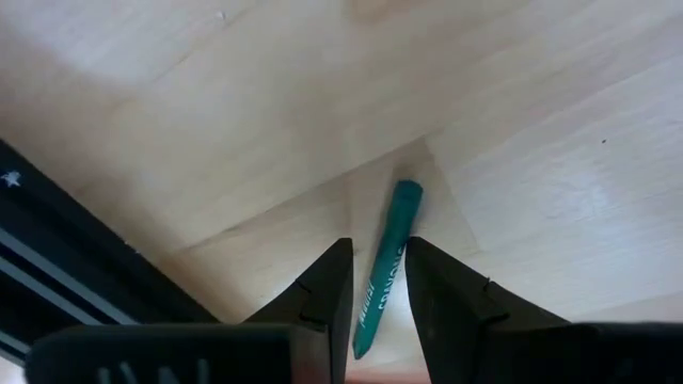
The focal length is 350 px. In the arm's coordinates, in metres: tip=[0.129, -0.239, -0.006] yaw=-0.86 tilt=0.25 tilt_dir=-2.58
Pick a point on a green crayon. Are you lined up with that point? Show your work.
Green crayon: pixel (385, 266)
Going straight down, the gripper lands at: (376, 244)
Error right in the image ≈ 0.004 m
Error up in the image ≈ -0.007 m
Image right, in the arm's axes = (cos(yaw), sin(yaw)) = (cos(-0.86), sin(-0.86)) = (0.652, -0.758)
Image up, in the arm's axes = (-sin(yaw), cos(yaw)) = (0.758, 0.652)
Move = error right × image right + error up × image up = 0.004 × (0.652, -0.758) + (-0.007) × (0.758, 0.652) = (-0.003, -0.008) m
Target = tip + move = (0.129, -0.239) + (-0.003, -0.008) = (0.126, -0.247) m
Length of the move = √((-0.003)² + (-0.008)²) = 0.009 m
Lined up (within 0.02 m)? 0.009 < 0.02, so yes
